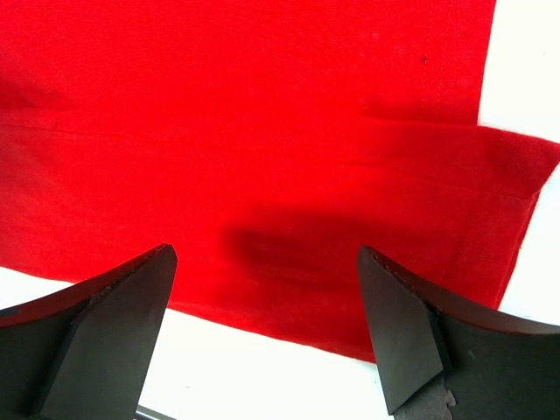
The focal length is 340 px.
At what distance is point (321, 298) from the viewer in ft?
0.621

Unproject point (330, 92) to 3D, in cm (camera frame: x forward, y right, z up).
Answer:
(14.7, 2.1, 5.3)

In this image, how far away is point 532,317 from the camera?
0.155 metres

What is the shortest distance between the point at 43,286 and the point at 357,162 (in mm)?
269

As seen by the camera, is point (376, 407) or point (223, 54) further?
point (376, 407)

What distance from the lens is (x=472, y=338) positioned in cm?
6.2

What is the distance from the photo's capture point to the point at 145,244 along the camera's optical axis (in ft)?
0.713

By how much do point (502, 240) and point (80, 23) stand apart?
0.749 ft

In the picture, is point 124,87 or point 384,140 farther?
point 124,87

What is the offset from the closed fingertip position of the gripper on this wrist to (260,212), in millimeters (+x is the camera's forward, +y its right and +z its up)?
(30, -4, 18)

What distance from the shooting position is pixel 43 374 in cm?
6.7

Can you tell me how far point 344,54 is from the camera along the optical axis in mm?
140

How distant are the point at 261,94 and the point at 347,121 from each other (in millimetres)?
42

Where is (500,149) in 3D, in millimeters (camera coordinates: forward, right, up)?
(134, 87, 26)

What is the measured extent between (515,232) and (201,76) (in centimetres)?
15.7

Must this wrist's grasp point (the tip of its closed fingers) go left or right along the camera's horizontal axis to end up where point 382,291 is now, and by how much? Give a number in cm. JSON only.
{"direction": "right", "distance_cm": 4.1}

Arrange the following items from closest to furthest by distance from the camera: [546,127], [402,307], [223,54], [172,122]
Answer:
1. [402,307]
2. [546,127]
3. [223,54]
4. [172,122]

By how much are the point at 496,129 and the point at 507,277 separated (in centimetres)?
6.6

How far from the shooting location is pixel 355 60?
0.457ft

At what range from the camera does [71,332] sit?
7.6cm

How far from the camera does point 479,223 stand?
0.147 meters

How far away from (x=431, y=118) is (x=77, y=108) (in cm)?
18.8

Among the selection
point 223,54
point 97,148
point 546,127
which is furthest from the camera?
point 97,148

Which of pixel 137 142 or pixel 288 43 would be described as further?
pixel 137 142

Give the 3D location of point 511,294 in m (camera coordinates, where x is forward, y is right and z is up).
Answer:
(0.154, 0.105, -0.036)

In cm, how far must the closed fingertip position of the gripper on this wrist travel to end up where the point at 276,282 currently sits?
5.1

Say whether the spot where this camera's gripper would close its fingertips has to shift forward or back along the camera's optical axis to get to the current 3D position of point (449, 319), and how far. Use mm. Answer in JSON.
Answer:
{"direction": "back", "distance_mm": 77}
